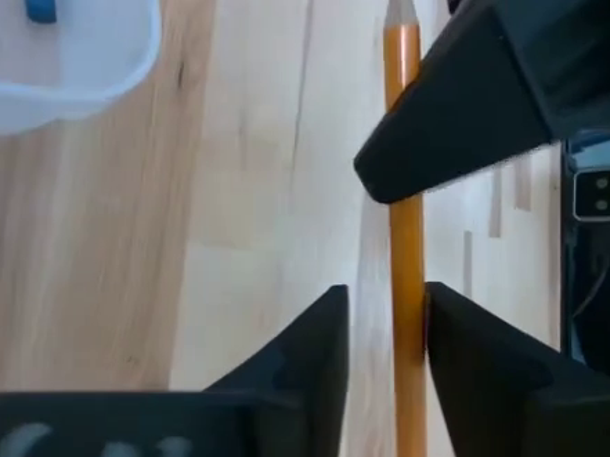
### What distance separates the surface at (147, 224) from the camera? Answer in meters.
0.160 m from the camera.

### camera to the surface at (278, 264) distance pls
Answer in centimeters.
Its depth is about 19.1 cm.

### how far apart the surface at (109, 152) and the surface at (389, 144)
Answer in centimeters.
It comes to 10.2 cm.

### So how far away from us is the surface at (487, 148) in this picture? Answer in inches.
3.6 in.

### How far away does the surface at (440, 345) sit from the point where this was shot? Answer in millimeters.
Estimated at 89 mm.

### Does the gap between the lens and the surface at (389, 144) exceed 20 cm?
No

